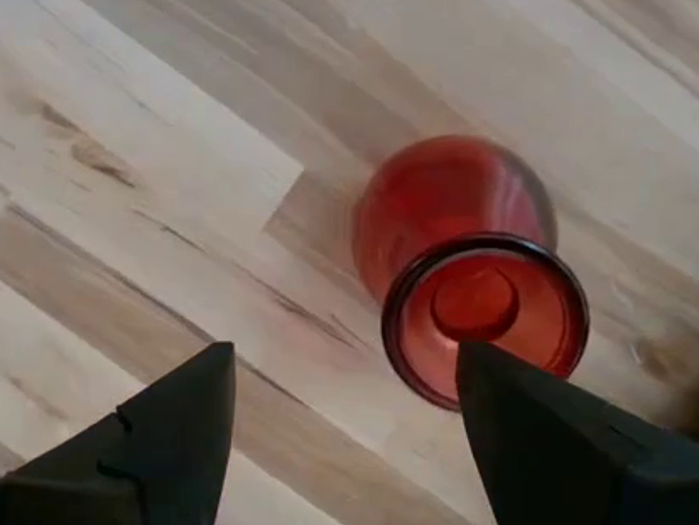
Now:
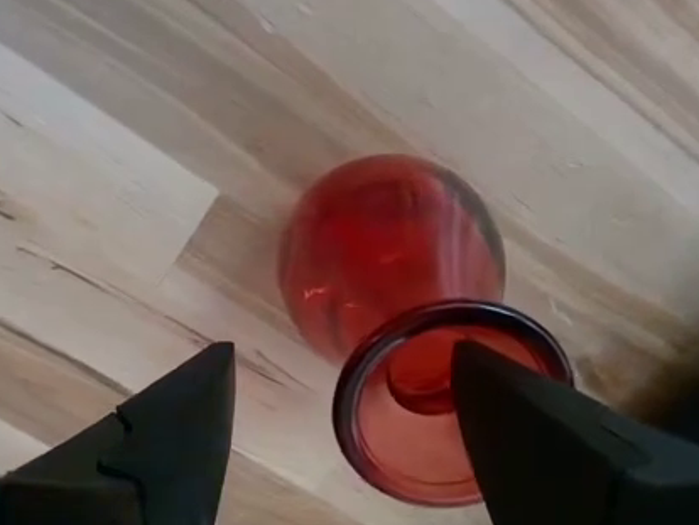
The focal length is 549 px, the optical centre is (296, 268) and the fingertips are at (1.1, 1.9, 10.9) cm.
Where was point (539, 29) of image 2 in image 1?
[603, 22]
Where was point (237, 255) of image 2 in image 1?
[317, 225]
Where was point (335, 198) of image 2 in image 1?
[402, 171]
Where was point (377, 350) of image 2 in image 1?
[414, 280]
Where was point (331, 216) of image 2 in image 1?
[398, 187]
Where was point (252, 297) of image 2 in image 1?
[328, 263]
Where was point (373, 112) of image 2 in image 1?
[447, 100]
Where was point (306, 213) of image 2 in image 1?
[378, 186]
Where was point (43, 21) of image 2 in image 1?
[167, 21]
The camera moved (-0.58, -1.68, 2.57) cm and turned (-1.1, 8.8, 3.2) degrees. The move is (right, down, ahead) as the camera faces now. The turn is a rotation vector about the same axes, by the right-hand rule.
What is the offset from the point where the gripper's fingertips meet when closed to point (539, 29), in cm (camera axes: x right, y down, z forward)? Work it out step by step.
Same point in image 1: (603, 22)
Lens distortion: small
Without the rotation = (603, 22) rotated by (1.1, -8.8, -3.2) degrees = (489, 13)
Shift in x = 489 − 539 = -50 px
Pixels from centre = 489 − 296 = 193 px
Depth = (focal length × move right − pixels from centre × move ahead) ÷ shift = (549 × (-0.58) − 193 × 2.57) ÷ (-50) = (-318.42 − 496.01) ÷ (-50) = -814.43 ÷ (-50) = 16.3 cm
Right of the camera = (x − centre x) × depth ÷ focal length = (539 − 296) × 16.3 ÷ 549 = 7.2 cm
Down from the camera = (y − centre y) × depth ÷ focal length = (29 − 268) × 16.3 ÷ 549 = -7.1 cm
From the fingertips = (right, down, depth) − fingertips = (7.2, -7.1, 16.3) − (1.1, 1.9, 10.9) = (6.1, -9.0, 5.4) cm
Between the fingers? no
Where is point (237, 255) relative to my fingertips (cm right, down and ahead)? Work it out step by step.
Same point in image 1: (317, 225)
Lens distortion: small
Without the rotation = (317, 225) rotated by (1.1, -8.8, -3.2) degrees = (230, 215)
Shift in y = 215 − 255 = -40 px
Pixels from centre = 215 − 268 = -53 px
Depth = (focal length × move down − pixels from centre × move ahead) ÷ shift = (549 × (-1.68) − (-53) × 2.57) ÷ (-40) = (-922.32 − (-136.21)) ÷ (-40) = -786.11 ÷ (-40) = 19.7 cm
Right of the camera = (x − centre x) × depth ÷ focal length = (237 − 296) × 19.7 ÷ 549 = -2.1 cm
Down from the camera = (y − centre y) × depth ÷ focal length = (255 − 268) × 19.7 ÷ 549 = -0.5 cm
From the fingertips = (right, down, depth) − fingertips = (-2.1, -0.5, 19.7) − (1.1, 1.9, 10.9) = (-3.2, -2.4, 8.8) cm
Between the fingers? no
